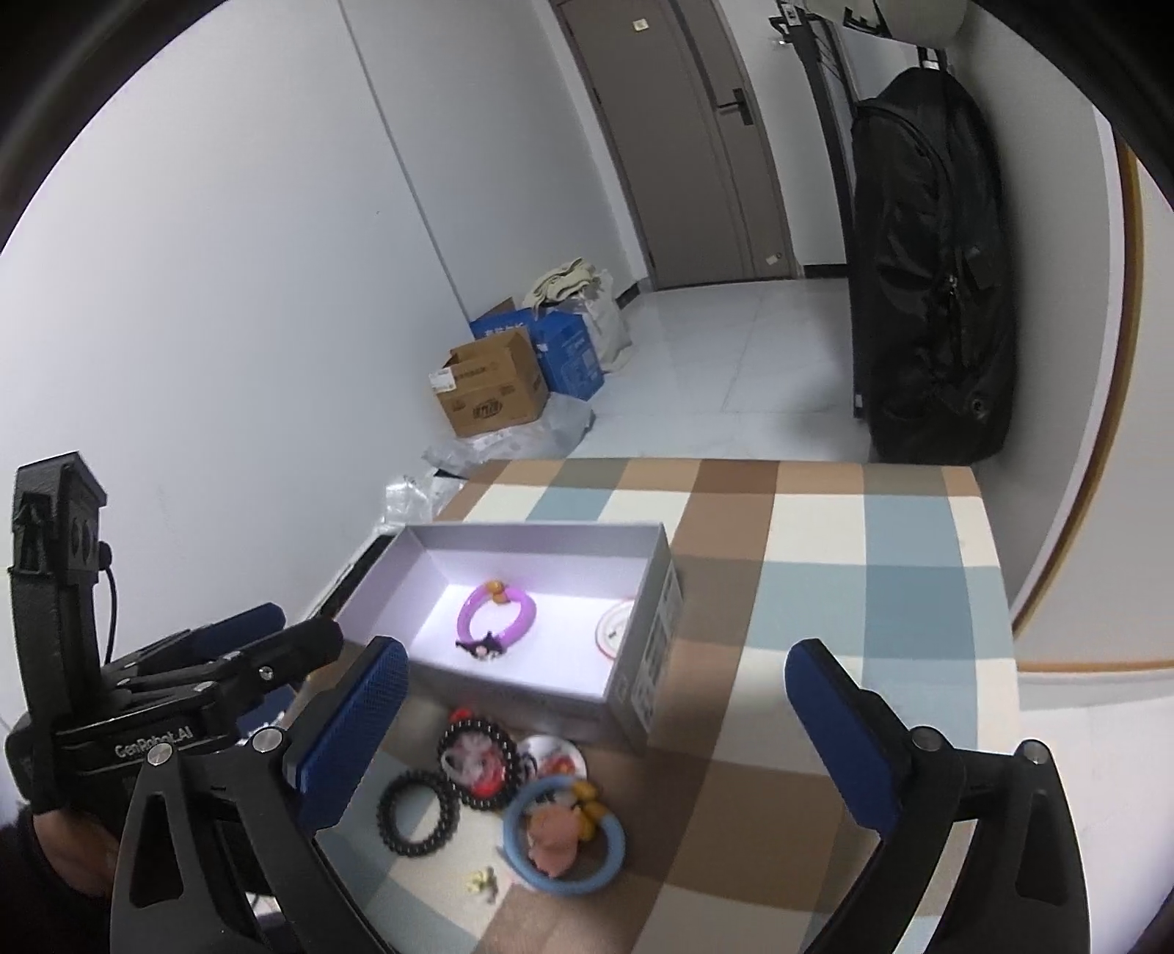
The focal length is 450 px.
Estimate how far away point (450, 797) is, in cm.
18.8
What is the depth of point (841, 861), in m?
0.119
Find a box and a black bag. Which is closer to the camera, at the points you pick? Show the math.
Box: pixel (491, 385), depth ≈ 113.2 cm
Black bag: pixel (931, 269), depth ≈ 26.8 cm
Compare the depths: 26.8 < 113.2
Closer: black bag
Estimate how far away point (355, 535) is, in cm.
104.3
